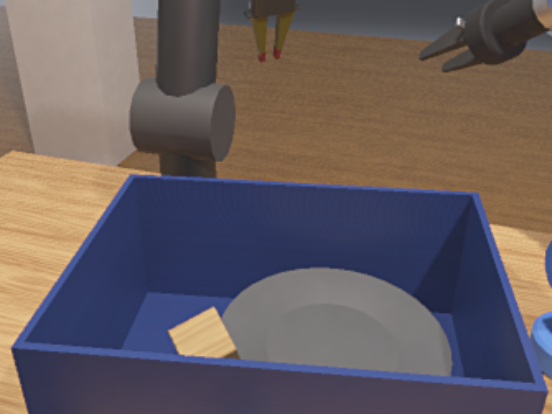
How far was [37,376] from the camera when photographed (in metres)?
0.50

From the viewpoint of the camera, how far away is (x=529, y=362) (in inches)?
18.82

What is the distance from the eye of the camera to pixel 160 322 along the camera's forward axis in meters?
0.77

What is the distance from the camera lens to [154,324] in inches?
30.28

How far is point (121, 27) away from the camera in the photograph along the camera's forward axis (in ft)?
9.03

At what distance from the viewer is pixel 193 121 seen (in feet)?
2.58

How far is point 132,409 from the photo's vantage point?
0.51m
